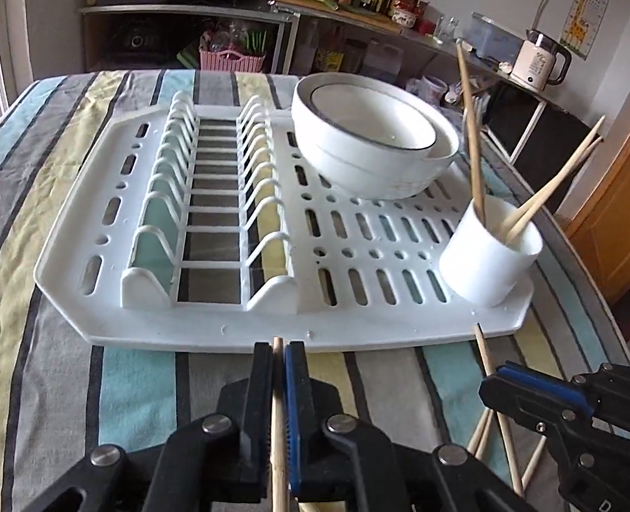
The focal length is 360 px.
In this picture, how far from the camera is point column 136, row 261?
A) 190 millimetres B) 329 millimetres C) 110 millimetres D) 64 millimetres
A
Which of point column 340, row 412 and point column 553, row 59 is at the front, depth-wise?
A) point column 340, row 412 B) point column 553, row 59
A
How far do you reckon point column 340, row 412 is from point column 264, row 440?
A) 11 millimetres B) 22 millimetres
B
Using depth, how far is point column 553, row 59 from point column 315, row 215?
A) 1356 millimetres B) 731 millimetres C) 4665 millimetres D) 2515 millimetres
A
How far from the camera would you say point column 315, row 215 is?
A) 130 millimetres B) 197 millimetres C) 86 millimetres D) 298 millimetres
D
Can you tell me whether point column 248, row 200 or point column 150, row 415 is closer to the camera?
A) point column 150, row 415 B) point column 248, row 200
A
What's the z-distance of point column 264, row 440 from the camera?
A) 41 millimetres B) 75 millimetres
B
dist point column 136, row 261 to point column 248, row 200?
A) 190 millimetres B) 108 millimetres C) 61 millimetres D) 34 millimetres
B
